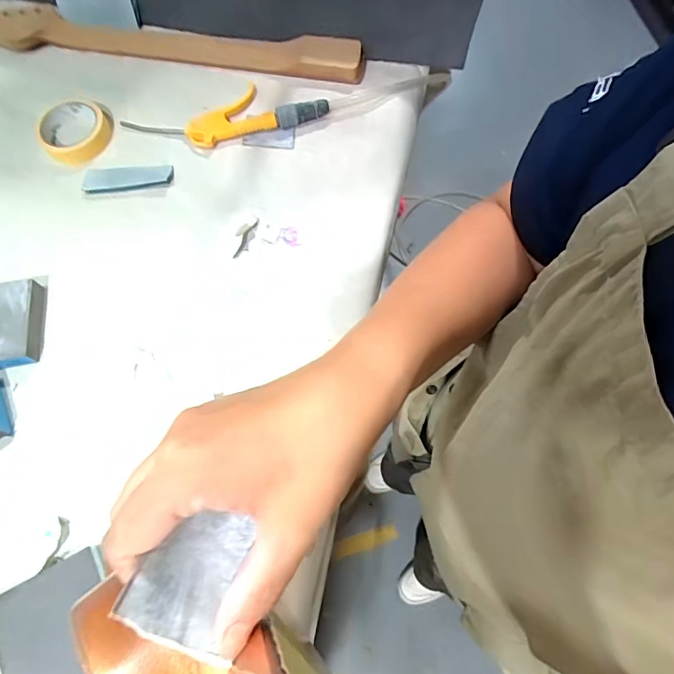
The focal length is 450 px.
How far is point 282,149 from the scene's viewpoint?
24.50 inches

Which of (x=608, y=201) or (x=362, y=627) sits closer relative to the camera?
(x=608, y=201)

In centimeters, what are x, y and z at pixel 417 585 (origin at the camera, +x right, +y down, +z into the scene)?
(18.8, 58.1, 104.8)

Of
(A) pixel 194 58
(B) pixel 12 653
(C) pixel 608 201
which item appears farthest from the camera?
(A) pixel 194 58

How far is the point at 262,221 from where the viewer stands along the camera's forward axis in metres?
0.58

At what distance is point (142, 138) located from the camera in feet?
2.05

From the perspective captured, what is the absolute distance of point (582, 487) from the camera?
0.520ft

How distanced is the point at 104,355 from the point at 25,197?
27.9cm

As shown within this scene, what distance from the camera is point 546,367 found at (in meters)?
0.18

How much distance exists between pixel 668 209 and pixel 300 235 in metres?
0.46

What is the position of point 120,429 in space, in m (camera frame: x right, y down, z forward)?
(-0.233, 0.100, 0.484)

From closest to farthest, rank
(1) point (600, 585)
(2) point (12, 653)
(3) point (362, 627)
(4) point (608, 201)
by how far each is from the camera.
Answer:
(1) point (600, 585) → (4) point (608, 201) → (2) point (12, 653) → (3) point (362, 627)

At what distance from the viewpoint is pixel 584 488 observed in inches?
6.22

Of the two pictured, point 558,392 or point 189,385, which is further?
point 189,385

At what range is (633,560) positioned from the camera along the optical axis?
0.14 meters

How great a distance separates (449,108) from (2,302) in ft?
4.08

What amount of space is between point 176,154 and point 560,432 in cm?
61.6

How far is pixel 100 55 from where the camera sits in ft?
2.20

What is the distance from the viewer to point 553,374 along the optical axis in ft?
0.58

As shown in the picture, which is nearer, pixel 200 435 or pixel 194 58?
pixel 200 435

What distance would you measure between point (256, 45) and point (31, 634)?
739 mm

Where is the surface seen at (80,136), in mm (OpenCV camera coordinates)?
(-366, -287, 641)

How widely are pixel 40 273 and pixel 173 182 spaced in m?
0.20
